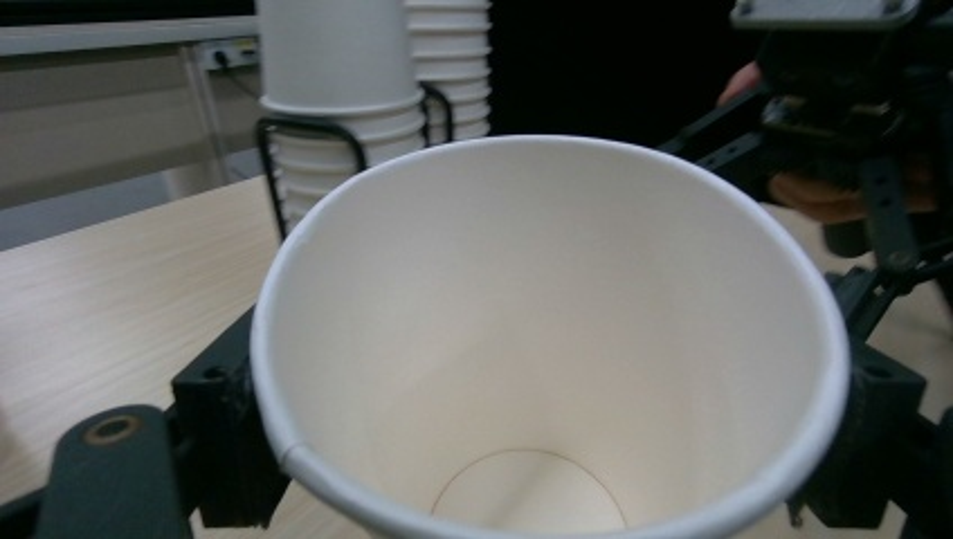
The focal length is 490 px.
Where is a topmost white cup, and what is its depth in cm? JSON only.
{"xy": [336, 41], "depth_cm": 23.2}
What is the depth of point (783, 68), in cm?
19.2
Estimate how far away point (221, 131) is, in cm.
162.7
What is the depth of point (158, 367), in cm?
28.0
